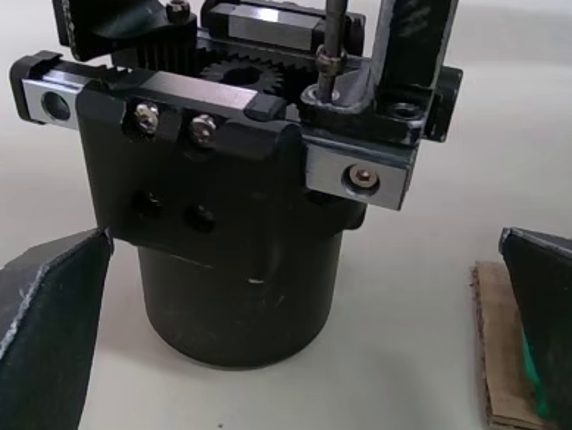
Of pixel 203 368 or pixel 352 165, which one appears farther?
pixel 203 368

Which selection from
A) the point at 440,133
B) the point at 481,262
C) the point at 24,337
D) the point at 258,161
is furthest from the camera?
the point at 481,262

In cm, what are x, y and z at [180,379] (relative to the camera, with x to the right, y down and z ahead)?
(-2.3, 3.6, 12.8)

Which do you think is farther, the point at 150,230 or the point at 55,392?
the point at 150,230

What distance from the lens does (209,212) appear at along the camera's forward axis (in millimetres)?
96

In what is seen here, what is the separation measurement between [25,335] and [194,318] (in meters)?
0.059

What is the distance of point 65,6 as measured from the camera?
0.100 meters

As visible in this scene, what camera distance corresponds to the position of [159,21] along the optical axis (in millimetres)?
117

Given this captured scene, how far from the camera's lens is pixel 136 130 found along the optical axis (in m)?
0.092

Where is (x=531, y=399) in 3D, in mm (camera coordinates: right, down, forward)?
(52, 39, 124)

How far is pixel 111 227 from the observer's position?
0.343 feet

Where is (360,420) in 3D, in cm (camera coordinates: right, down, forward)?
(1.6, 4.3, 12.2)

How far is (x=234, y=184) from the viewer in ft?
0.292

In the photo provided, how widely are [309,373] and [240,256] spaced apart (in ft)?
0.150

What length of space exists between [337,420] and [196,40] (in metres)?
0.086

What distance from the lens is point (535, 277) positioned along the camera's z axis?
0.300ft

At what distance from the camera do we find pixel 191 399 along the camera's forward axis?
0.404ft

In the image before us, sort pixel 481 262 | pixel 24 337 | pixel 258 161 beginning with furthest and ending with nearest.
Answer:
pixel 481 262
pixel 258 161
pixel 24 337

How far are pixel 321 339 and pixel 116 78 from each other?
0.077 meters

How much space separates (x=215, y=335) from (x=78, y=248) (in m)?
0.045

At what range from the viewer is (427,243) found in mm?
168

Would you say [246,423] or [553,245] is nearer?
[553,245]
